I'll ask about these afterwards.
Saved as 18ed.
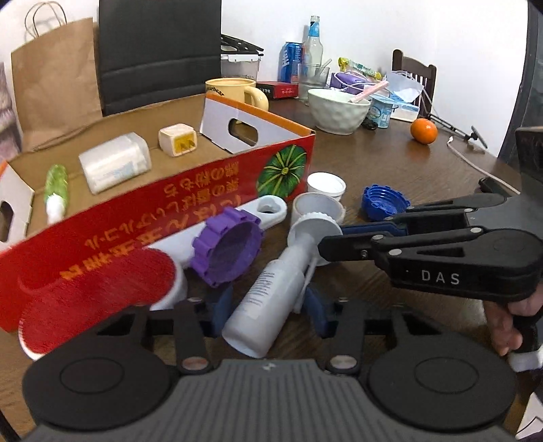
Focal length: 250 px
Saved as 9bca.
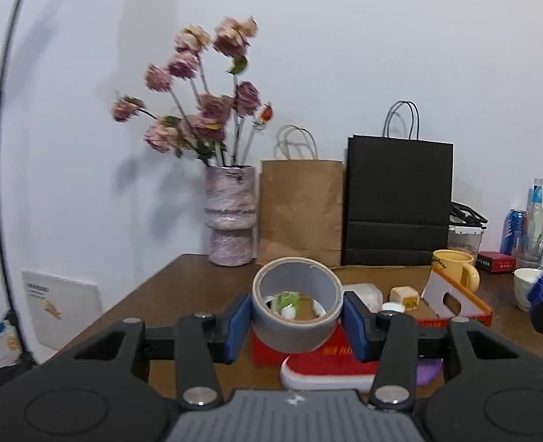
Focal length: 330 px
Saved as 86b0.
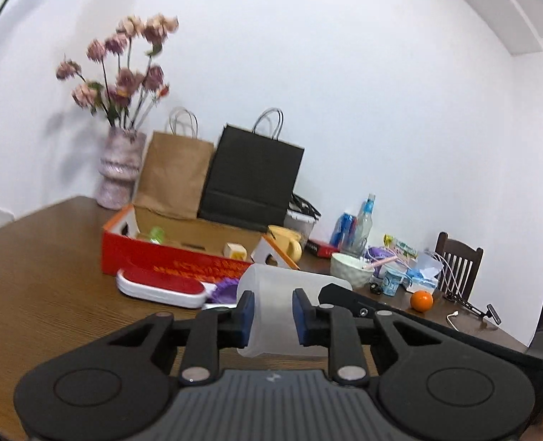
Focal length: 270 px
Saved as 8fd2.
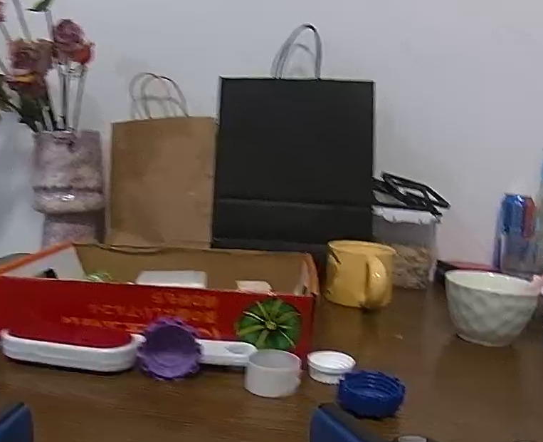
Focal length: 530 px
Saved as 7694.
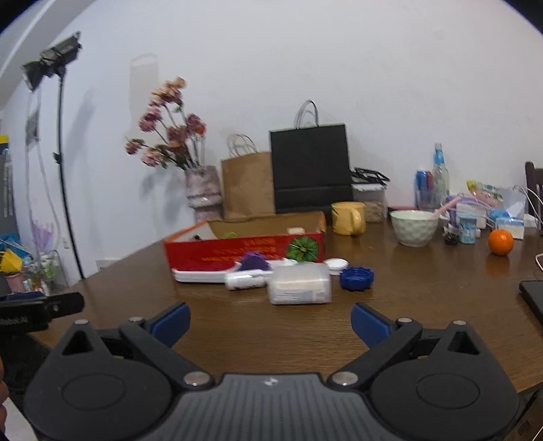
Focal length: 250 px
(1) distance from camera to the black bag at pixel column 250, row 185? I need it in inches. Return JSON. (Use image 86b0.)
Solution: {"answer_in": 30.9}
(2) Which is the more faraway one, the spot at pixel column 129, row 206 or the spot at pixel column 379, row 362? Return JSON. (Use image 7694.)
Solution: {"answer": "spot at pixel column 129, row 206"}
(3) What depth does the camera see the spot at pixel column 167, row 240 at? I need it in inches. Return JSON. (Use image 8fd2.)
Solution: {"answer_in": 35.4}
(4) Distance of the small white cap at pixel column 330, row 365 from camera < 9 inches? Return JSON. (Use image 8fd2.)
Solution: {"answer": false}
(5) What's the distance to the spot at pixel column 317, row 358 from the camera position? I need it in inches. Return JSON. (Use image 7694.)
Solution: {"answer_in": 9.4}
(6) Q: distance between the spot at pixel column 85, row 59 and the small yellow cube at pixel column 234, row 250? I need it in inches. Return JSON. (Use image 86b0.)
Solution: {"answer_in": 34.5}
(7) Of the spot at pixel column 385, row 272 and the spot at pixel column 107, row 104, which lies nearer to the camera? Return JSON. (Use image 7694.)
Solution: {"answer": "spot at pixel column 385, row 272"}
